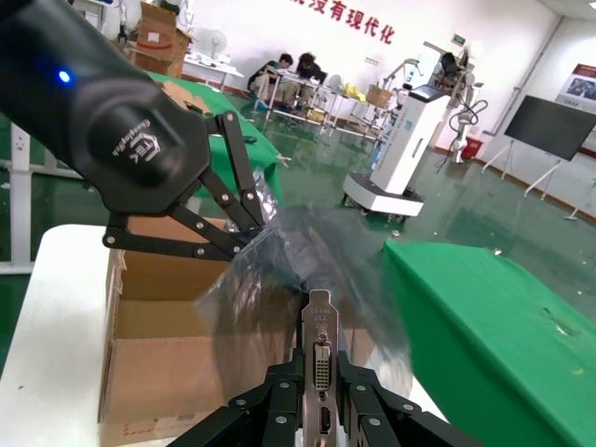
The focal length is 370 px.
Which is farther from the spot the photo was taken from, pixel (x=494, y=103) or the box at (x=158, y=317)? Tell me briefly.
Pixel (x=494, y=103) is more distant.
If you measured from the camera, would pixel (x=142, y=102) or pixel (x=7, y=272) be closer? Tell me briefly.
It's pixel (x=142, y=102).
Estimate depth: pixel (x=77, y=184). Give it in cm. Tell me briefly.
Its depth is about 215.8 cm.
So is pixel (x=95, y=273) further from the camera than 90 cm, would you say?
No
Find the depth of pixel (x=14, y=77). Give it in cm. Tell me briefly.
Pixel (x=14, y=77) sits about 18.6 cm away.
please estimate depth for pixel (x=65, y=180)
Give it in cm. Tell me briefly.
I'd say 215.5 cm.
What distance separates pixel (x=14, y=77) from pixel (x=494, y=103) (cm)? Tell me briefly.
About 782.5 cm, straight-line.
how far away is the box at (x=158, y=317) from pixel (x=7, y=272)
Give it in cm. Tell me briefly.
Estimated: 119.5 cm.
